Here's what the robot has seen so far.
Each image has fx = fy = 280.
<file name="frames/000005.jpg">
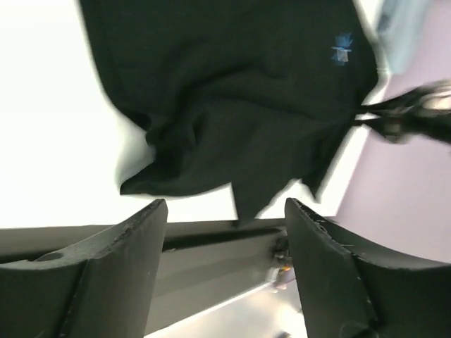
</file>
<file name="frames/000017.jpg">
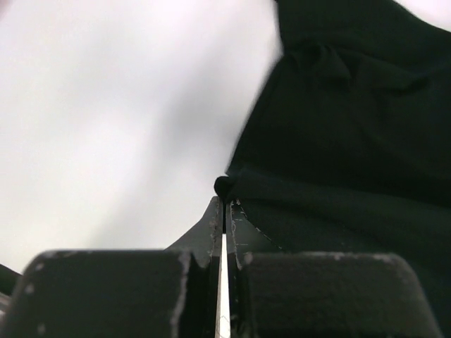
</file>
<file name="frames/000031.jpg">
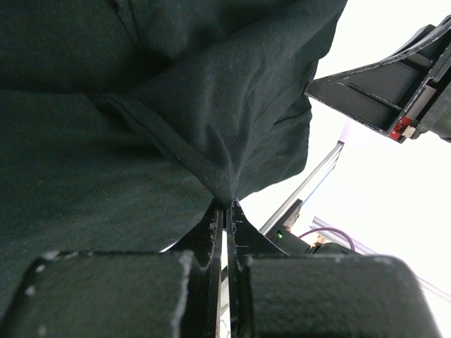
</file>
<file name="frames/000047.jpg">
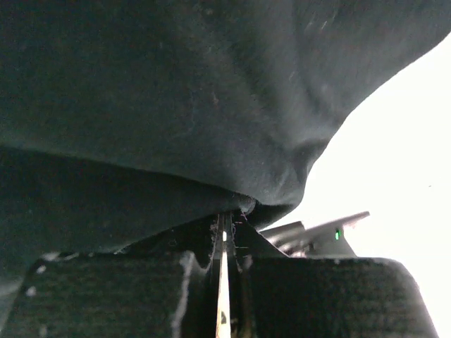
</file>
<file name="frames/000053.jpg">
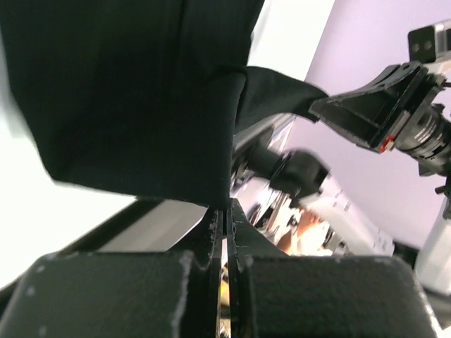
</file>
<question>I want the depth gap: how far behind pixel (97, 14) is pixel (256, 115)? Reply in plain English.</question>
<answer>It's 85 mm farther away.</answer>
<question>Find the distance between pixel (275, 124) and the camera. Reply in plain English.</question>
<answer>About 628 mm.</answer>
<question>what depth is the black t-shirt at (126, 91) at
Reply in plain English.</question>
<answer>Depth: 209 mm.</answer>
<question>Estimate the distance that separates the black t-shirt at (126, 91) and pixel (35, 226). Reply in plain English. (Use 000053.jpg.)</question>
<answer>Roughly 121 mm.</answer>
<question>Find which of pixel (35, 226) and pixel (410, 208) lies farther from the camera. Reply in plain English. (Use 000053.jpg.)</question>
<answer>Pixel (410, 208) is farther.</answer>
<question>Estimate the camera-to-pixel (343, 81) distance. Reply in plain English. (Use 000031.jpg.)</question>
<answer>242 mm from the camera.</answer>
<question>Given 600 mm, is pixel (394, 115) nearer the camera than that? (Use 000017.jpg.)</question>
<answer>Yes.</answer>
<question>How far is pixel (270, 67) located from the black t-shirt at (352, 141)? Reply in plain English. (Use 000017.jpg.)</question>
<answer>approx 110 mm</answer>
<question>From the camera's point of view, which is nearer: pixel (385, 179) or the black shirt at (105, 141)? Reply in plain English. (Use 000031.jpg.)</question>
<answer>Pretty sure it's the black shirt at (105, 141).</answer>
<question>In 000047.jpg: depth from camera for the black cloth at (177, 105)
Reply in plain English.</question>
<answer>Depth: 102 mm.</answer>
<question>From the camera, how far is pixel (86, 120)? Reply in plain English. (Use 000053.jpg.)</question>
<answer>It's roughly 189 mm from the lens.</answer>
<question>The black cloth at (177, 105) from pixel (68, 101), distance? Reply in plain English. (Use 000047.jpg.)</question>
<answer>35 mm</answer>
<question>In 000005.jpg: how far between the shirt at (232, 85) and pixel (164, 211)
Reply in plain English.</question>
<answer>Around 178 mm.</answer>
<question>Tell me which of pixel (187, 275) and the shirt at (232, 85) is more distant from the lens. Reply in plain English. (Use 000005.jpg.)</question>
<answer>Probably pixel (187, 275).</answer>
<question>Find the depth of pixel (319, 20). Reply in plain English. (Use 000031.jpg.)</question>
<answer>Roughly 191 mm from the viewpoint.</answer>
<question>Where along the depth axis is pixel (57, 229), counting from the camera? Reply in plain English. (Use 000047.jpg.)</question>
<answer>109 mm, roughly.</answer>
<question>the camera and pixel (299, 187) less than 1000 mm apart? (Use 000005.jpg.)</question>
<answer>Yes.</answer>
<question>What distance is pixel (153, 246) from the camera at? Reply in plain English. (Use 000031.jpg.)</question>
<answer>Approximately 191 mm.</answer>
